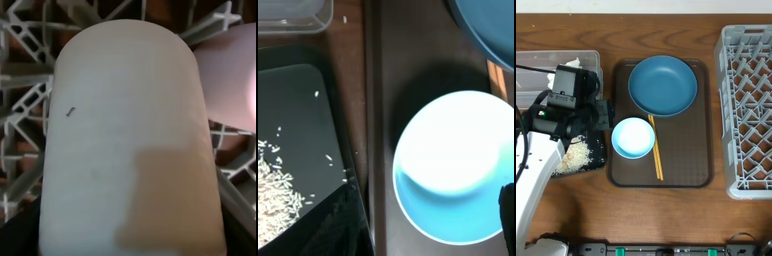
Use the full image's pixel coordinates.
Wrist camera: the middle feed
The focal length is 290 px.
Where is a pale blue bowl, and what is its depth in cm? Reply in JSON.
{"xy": [462, 162], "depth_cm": 26.8}
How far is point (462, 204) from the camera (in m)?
0.261
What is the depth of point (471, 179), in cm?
27.0
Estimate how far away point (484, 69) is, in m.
0.282
